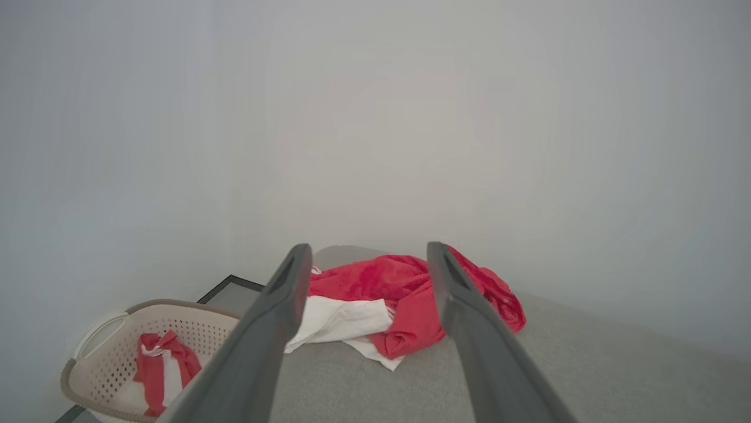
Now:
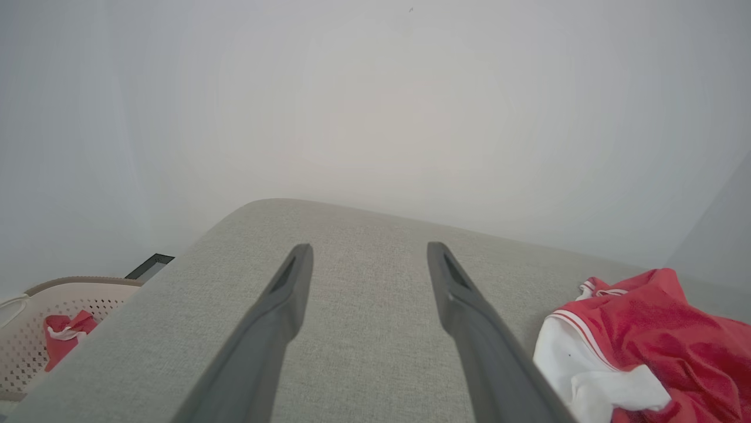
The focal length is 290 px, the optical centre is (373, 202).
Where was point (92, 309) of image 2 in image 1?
[177, 328]
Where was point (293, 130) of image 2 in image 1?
[366, 180]
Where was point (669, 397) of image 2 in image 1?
out of view
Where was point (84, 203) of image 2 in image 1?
[179, 233]
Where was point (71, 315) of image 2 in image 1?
[159, 332]
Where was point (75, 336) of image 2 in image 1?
[161, 353]
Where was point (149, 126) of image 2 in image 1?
[238, 167]
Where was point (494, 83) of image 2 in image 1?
[577, 148]
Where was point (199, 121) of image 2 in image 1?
[282, 166]
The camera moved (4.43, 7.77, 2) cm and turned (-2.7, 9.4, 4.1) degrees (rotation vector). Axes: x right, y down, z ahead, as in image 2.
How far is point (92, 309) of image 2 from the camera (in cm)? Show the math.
Match in image 1: (177, 328)
Lens distortion: too large to triangulate
Estimated depth ≈ 57.0 cm
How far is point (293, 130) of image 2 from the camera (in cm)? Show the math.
Match in image 1: (366, 180)
Lens distortion: small
Corrected for the turn = (366, 180) rotated by (2.7, -9.4, -4.1) degrees = (316, 168)
Parallax in y = 168 − 130 = 38 px
Pixels from centre = 168 − 202 = -34 px
Depth = (focal length × move down − pixels from centre × move ahead) ÷ parallax = (290 × 7.77 − (-34) × 2) ÷ 38 = (2253.3 − (-68)) ÷ 38 = 2321.3 ÷ 38 = 61.1 cm
